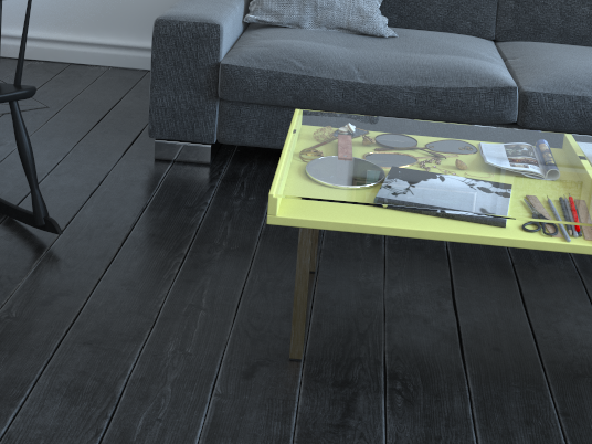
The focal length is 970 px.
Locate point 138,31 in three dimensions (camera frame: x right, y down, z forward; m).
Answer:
(-0.69, -0.83, 4.23)

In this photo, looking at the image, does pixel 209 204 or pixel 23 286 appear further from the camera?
pixel 209 204

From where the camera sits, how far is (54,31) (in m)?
4.27

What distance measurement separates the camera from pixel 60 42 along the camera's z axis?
4270 millimetres

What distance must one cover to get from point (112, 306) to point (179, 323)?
17 cm

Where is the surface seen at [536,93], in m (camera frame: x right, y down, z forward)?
(0.75, -0.40, 3.00)

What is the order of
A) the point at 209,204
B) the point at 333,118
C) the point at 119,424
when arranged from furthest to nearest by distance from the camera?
the point at 333,118
the point at 209,204
the point at 119,424

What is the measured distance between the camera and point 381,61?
10.4 ft

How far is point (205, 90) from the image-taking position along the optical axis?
122 inches

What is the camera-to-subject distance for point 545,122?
302 centimetres

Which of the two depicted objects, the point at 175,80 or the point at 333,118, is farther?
the point at 333,118

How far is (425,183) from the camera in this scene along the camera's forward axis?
11252mm

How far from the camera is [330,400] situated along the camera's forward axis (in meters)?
2.03

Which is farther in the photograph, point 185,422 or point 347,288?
point 347,288

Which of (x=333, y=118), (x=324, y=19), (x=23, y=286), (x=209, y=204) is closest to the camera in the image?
(x=23, y=286)

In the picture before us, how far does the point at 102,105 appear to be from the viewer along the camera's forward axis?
375cm

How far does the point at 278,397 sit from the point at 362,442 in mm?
210

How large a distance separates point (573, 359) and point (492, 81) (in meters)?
1.09

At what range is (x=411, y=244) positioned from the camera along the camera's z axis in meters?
2.75

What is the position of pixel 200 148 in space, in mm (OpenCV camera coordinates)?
(-312, -240, 3203)

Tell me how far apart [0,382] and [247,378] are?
1.59 feet

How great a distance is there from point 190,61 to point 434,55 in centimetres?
82

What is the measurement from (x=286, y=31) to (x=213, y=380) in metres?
1.66
